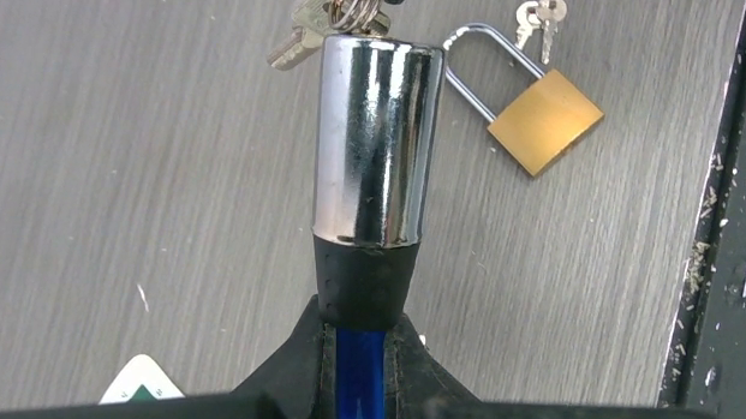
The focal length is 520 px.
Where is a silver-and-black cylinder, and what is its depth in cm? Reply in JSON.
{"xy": [381, 71], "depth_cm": 9.0}
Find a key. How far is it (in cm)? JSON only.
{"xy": [310, 15], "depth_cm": 10.1}
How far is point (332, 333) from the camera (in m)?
0.109
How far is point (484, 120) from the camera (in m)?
0.349
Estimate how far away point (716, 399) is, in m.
0.291
